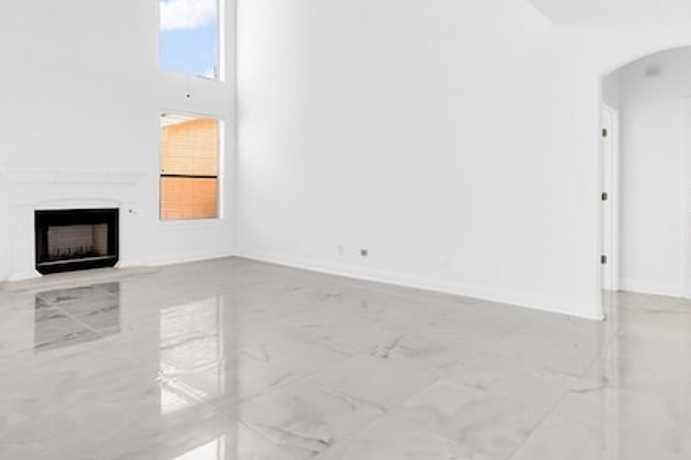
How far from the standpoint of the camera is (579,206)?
4.77m

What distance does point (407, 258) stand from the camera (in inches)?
235

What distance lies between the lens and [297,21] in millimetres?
6860

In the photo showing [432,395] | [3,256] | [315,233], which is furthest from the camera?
[315,233]

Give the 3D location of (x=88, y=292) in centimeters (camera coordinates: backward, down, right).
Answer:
(-520, 71, -292)

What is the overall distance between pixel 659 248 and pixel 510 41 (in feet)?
9.44

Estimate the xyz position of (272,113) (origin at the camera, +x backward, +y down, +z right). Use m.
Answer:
(-7.33, -1.85, -1.17)

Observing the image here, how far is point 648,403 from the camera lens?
2967mm

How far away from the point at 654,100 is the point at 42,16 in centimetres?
739

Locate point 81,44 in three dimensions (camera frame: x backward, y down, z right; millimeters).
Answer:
(-5901, -2495, -3548)

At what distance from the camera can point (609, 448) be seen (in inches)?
96.3

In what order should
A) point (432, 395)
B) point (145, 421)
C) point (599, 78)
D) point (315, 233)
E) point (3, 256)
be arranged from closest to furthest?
1. point (145, 421)
2. point (432, 395)
3. point (599, 78)
4. point (3, 256)
5. point (315, 233)

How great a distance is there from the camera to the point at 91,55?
601 centimetres

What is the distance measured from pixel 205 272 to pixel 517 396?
15.3ft

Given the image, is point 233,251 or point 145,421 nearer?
point 145,421

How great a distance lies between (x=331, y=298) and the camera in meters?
5.20

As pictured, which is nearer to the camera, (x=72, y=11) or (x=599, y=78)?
(x=599, y=78)

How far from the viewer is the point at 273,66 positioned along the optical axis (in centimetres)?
723

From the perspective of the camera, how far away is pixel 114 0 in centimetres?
620

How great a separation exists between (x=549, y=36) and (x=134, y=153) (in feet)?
17.9

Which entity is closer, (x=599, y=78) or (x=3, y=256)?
(x=599, y=78)

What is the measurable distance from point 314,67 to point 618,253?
447 centimetres

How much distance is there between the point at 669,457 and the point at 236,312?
3.26 metres
